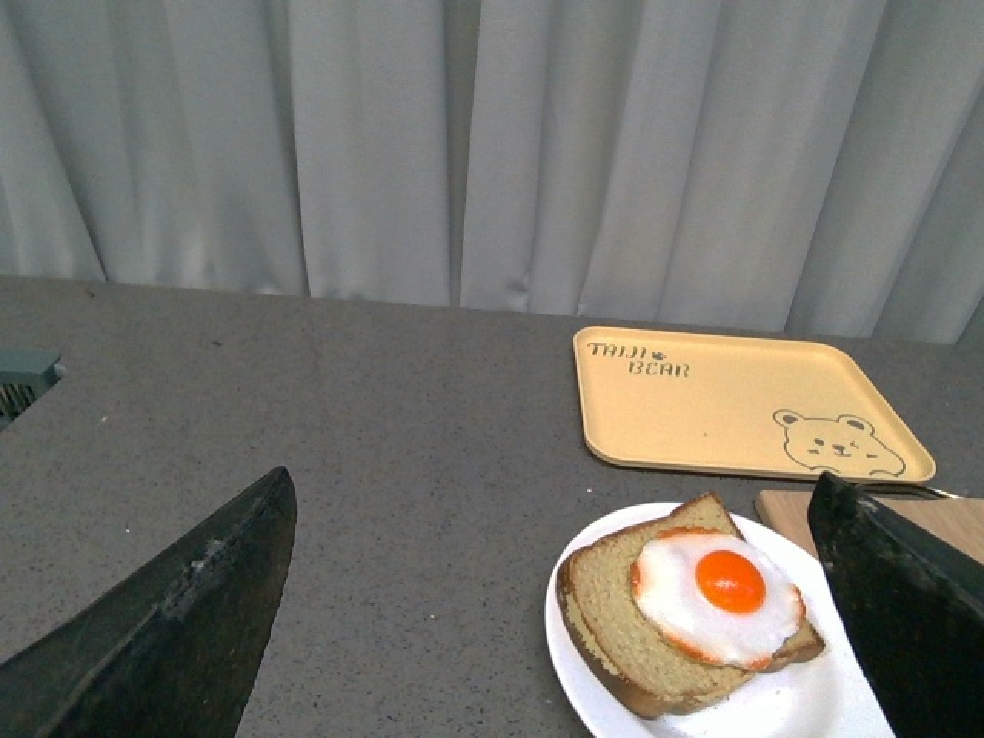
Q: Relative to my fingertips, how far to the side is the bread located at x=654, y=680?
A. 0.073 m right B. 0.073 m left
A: A
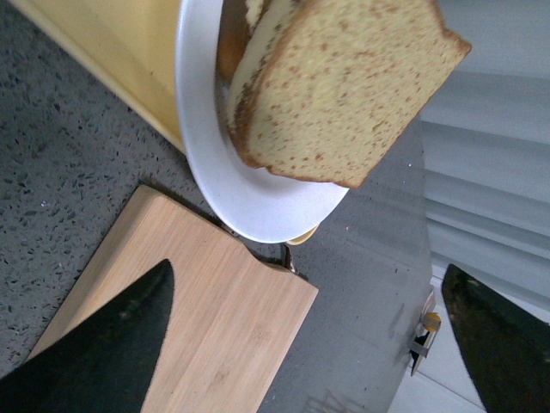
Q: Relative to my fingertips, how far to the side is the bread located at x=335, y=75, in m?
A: 0.016 m right
